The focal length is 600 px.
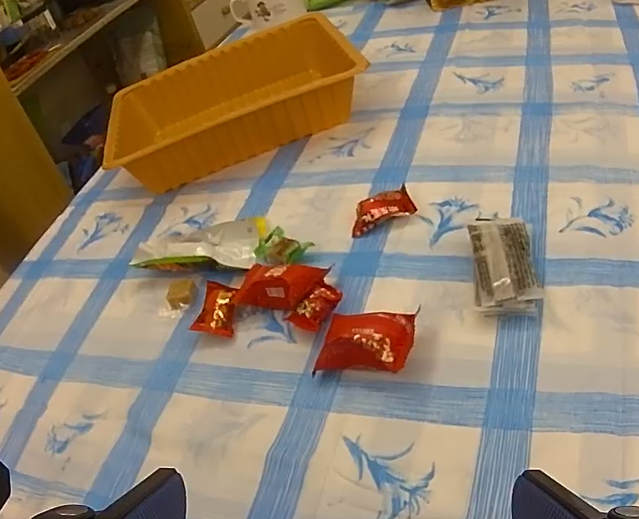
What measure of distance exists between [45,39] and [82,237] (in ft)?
2.70

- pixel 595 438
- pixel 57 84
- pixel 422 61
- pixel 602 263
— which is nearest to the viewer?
pixel 595 438

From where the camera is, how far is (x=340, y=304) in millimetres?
432

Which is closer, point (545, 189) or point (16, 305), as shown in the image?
point (545, 189)

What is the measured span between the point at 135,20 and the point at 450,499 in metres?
1.50

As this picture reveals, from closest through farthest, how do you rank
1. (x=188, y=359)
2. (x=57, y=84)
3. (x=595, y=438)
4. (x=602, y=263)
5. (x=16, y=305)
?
(x=595, y=438)
(x=602, y=263)
(x=188, y=359)
(x=16, y=305)
(x=57, y=84)

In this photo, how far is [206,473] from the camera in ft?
1.17

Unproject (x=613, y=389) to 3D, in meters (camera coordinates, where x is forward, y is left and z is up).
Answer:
(0.320, -0.170, -0.072)

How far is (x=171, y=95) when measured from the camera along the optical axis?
731mm

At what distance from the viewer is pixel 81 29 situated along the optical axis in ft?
3.86

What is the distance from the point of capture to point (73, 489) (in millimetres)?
374

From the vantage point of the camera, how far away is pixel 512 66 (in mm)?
632

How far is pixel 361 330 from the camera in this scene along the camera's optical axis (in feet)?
1.21

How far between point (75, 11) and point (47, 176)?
482mm

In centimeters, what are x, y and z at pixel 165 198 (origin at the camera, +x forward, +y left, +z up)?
(61.6, 15.8, 6.5)

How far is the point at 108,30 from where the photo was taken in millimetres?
1544

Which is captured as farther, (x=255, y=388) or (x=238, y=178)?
(x=238, y=178)

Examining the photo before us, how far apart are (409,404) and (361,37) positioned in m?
0.59

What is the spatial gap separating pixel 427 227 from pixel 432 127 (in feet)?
0.49

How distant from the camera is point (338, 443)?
347 mm

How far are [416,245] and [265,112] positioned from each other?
22.1 centimetres

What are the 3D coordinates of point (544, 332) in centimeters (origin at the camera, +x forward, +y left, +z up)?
(36.5, -14.0, -4.4)
